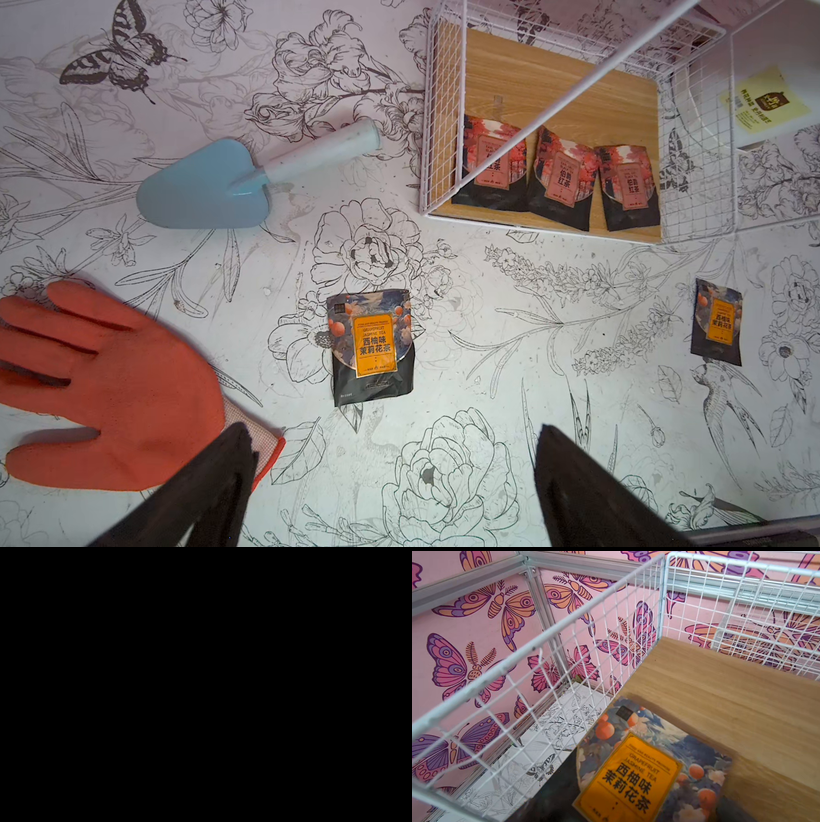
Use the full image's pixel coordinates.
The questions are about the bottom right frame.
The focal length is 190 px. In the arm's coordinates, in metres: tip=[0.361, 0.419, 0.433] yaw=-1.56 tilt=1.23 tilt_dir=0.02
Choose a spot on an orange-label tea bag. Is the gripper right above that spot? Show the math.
Orange-label tea bag: at (634, 779)
Spot straight below the gripper: (628, 811)
Gap right in the picture ≈ 0.003 m
Gap up in the picture ≈ 0.015 m
Picture right, in the arm's axes = (cos(yaw), sin(yaw)) = (cos(-1.56), sin(-1.56)) = (0.011, -1.000)
Picture up, in the arm's axes = (-sin(yaw), cos(yaw)) = (1.000, 0.011)
Move = gap right × picture right + gap up × picture up = 0.003 × (0.011, -1.000) + 0.015 × (1.000, 0.011) = (0.015, -0.003) m
New position = tip + move = (0.361, 0.419) + (0.015, -0.003) = (0.376, 0.416) m
Distance to move = √(0.015² + (-0.003)²) = 0.015 m
Lined up (within 0.02 m)? 0.015 < 0.02, so yes
